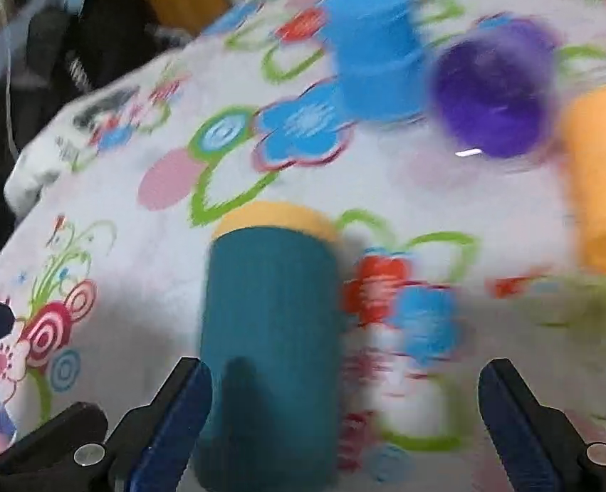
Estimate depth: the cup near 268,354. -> Around 14.3 centimeters
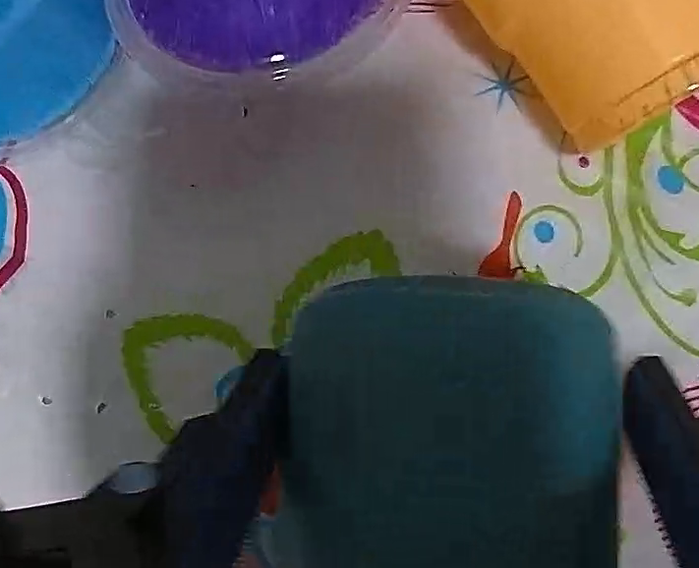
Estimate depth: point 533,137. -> Around 15.6 centimeters
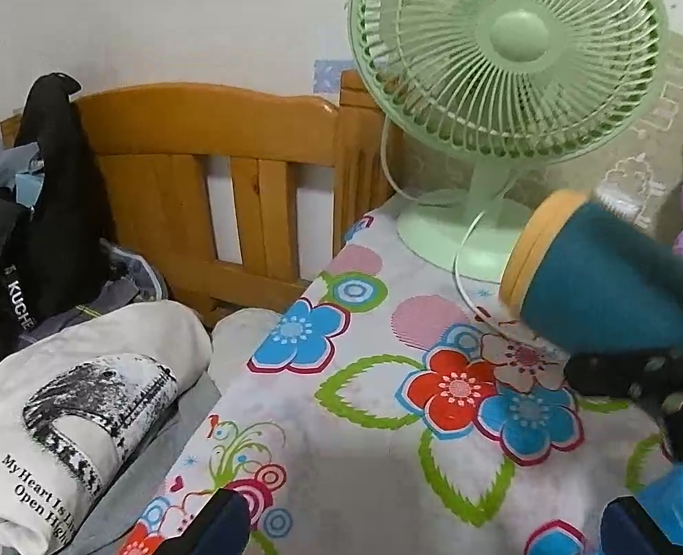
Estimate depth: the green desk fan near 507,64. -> Around 22.9 centimeters
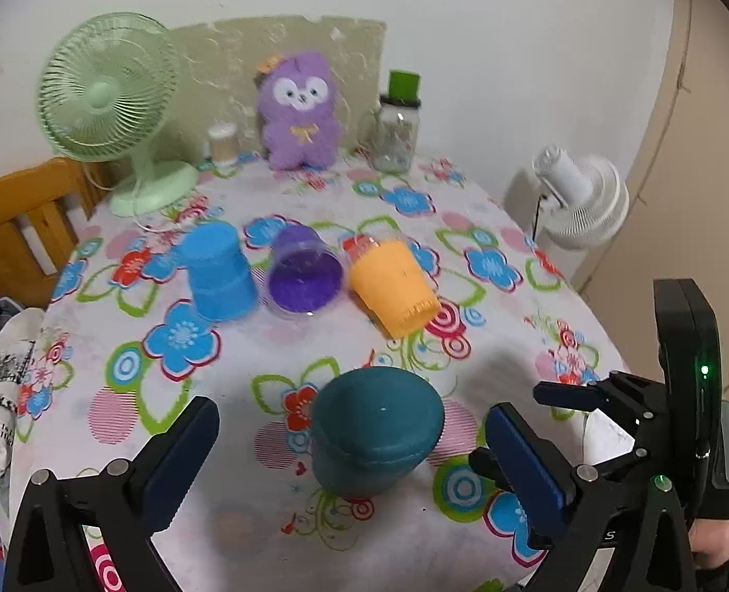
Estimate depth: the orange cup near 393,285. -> Around 27.5 centimeters
